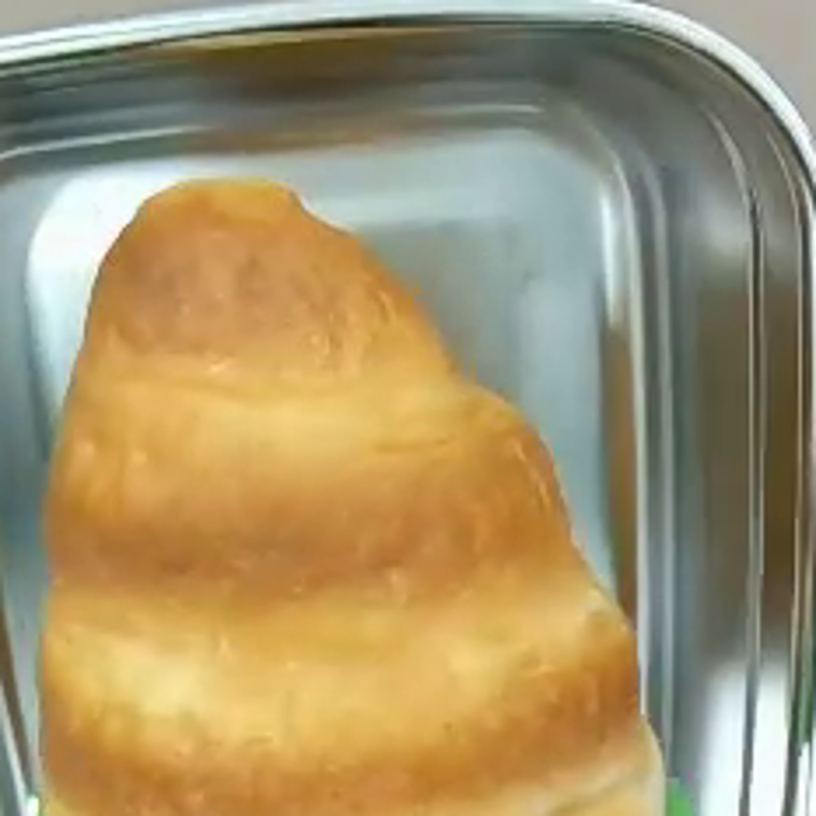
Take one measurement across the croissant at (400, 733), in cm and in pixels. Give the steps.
Real size ≈ 5.5 cm
Edges: (43, 733), (649, 733)
Size in pixels = 649 - 43 = 606 px
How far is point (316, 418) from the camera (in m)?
0.103
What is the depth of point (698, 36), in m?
0.123
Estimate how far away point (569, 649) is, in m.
0.107
